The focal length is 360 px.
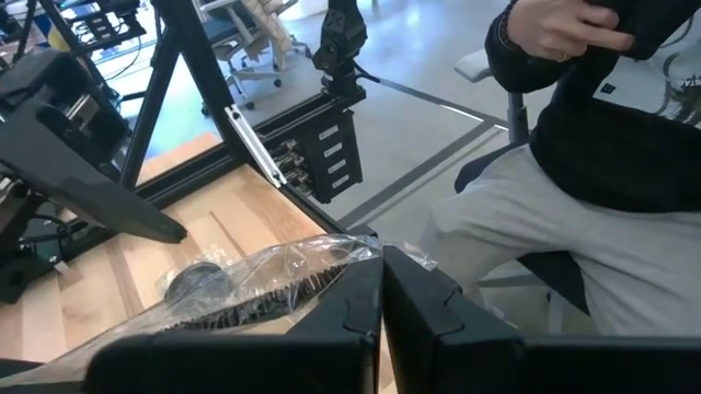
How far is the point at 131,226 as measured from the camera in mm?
140

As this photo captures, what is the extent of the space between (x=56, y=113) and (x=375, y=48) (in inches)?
133.57

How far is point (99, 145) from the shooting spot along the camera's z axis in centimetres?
18.6

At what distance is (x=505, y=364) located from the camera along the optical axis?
39 millimetres

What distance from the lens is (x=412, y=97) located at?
95.70 inches

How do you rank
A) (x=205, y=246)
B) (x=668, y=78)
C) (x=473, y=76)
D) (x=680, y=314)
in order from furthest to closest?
(x=473, y=76), (x=668, y=78), (x=680, y=314), (x=205, y=246)

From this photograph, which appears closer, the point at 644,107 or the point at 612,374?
the point at 612,374

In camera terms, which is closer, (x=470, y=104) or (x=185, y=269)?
(x=185, y=269)

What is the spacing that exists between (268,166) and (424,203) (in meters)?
1.185

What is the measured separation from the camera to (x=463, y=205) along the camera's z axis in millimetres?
742

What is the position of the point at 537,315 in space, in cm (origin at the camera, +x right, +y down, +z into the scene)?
(58.9, 36.9, 112.4)

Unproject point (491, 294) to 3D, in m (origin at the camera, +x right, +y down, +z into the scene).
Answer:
(0.469, 0.321, 1.199)

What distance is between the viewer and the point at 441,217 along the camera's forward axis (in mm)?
743

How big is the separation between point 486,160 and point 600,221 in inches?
12.02

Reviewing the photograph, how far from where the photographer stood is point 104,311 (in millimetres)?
436

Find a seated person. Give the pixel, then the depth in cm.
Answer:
(615, 164), 61.2 cm

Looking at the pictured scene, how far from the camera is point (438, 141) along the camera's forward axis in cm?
199.9

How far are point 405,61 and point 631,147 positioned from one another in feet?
8.337
